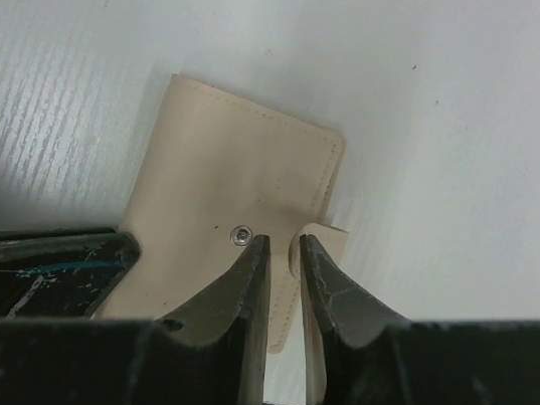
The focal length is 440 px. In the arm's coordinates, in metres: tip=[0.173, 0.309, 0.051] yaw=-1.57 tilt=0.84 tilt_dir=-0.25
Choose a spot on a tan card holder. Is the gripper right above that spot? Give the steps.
Tan card holder: at (241, 162)
Spot straight below the gripper: (265, 229)
Error right in the image: about -0.009 m
Error up in the image: about 0.027 m
Image right, in the arm's axes = (cos(yaw), sin(yaw)) = (cos(-1.57), sin(-1.57)) = (0.001, -1.000)
Image up, in the arm's axes = (-sin(yaw), cos(yaw)) = (1.000, 0.001)
Move = error right * image right + error up * image up = -0.009 * (0.001, -1.000) + 0.027 * (1.000, 0.001) = (0.027, 0.009) m
Target = tip + move = (0.173, 0.309) + (0.027, 0.009) = (0.200, 0.318) m
Length of the move = sqrt(0.027^2 + 0.009^2) = 0.028 m
Lined up (within 0.02 m)? 0.028 >= 0.02, so no
